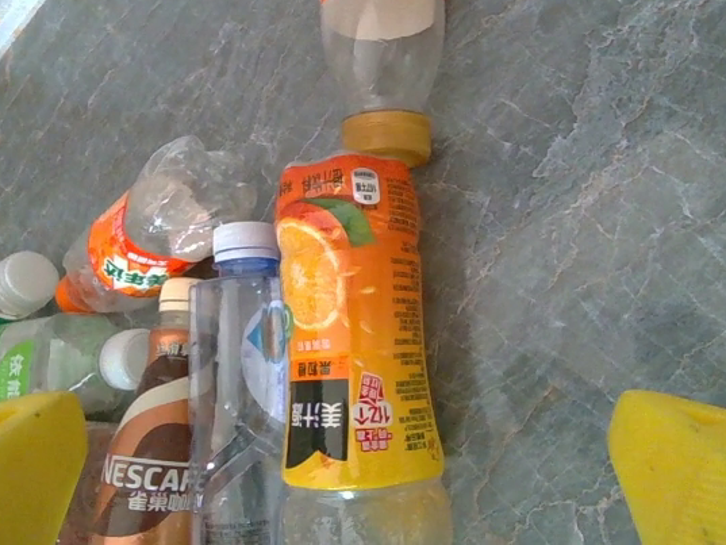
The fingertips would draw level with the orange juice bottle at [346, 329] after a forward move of 8.8 cm.
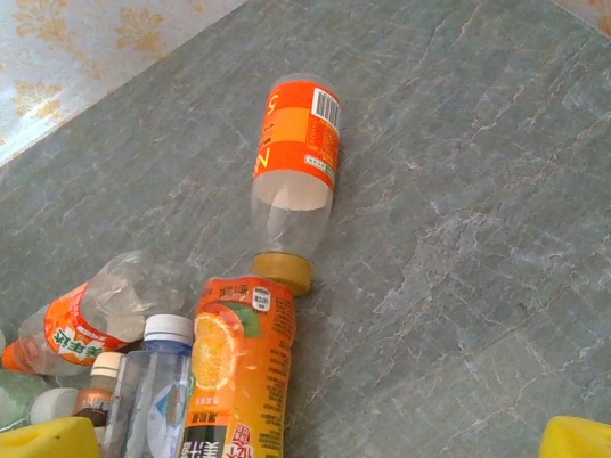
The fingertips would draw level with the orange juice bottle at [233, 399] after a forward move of 11.3 cm.
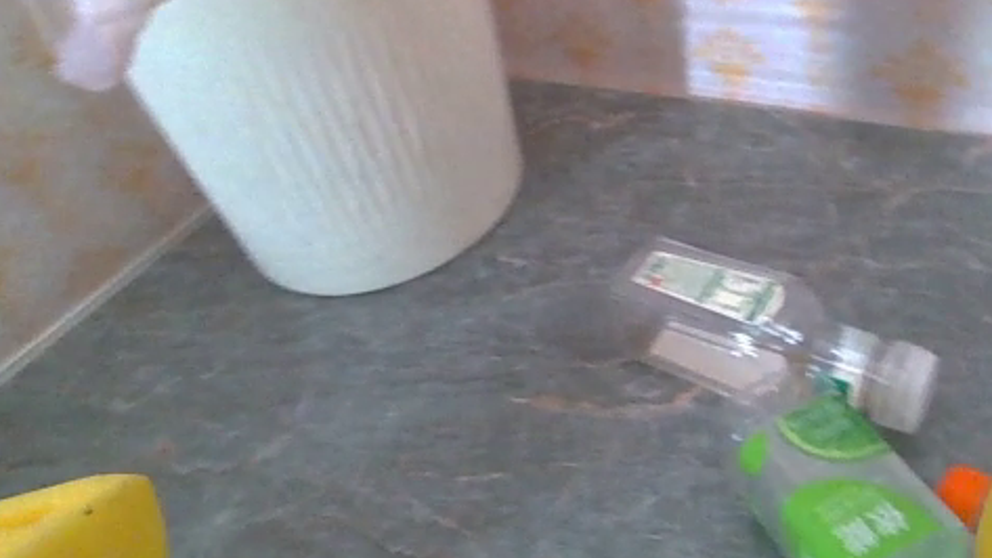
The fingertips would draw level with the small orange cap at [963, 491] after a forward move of 18.0 cm.
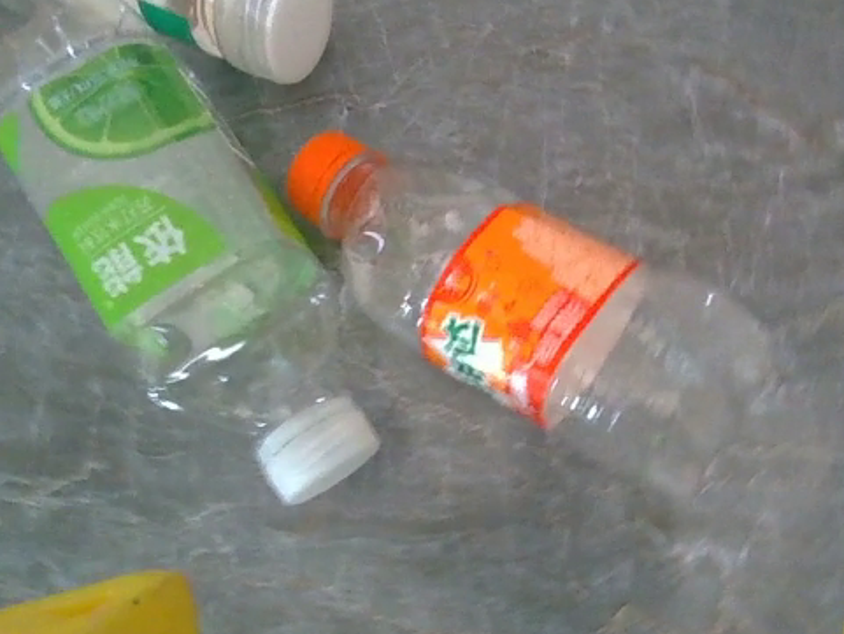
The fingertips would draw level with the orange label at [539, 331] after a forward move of 9.1 cm.
